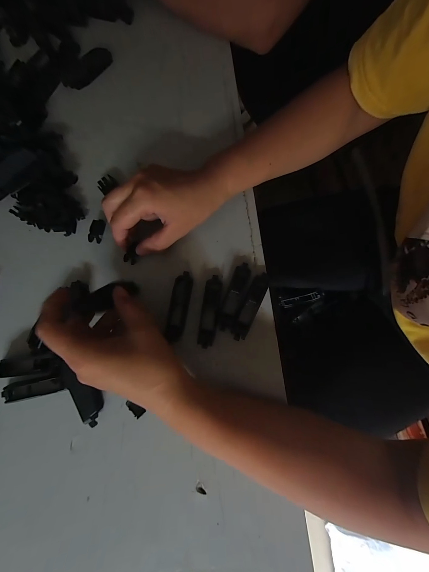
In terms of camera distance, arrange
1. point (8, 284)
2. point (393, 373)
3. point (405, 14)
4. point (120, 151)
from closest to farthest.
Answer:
point (405, 14) → point (8, 284) → point (120, 151) → point (393, 373)

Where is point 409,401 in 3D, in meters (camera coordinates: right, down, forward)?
(0.289, 0.173, 0.353)

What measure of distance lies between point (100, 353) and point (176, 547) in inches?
7.42

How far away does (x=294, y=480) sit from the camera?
0.166 metres

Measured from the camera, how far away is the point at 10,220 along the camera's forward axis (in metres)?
0.278

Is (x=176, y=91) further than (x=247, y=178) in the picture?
Yes

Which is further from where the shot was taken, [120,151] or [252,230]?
[120,151]

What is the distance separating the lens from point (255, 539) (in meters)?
0.207

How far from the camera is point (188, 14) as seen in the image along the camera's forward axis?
0.322 m

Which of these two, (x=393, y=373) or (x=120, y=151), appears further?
(x=393, y=373)

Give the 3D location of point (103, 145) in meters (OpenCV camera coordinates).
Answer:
(-0.145, -0.181, 0.300)

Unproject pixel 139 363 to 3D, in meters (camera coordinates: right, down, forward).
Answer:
(-0.056, 0.058, 0.170)

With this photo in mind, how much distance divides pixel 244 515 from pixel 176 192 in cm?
30.6

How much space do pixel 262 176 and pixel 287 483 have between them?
276mm

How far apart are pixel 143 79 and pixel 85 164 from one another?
14.3 centimetres

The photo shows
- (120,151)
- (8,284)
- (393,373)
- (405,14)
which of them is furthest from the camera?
(393,373)

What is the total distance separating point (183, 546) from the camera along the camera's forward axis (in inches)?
7.86

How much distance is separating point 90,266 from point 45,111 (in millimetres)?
233

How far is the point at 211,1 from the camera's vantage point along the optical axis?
0.295 m

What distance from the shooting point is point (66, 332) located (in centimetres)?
17.0

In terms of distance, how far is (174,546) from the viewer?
199 mm

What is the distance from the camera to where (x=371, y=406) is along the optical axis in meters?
0.360

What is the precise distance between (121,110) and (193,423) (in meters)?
0.380
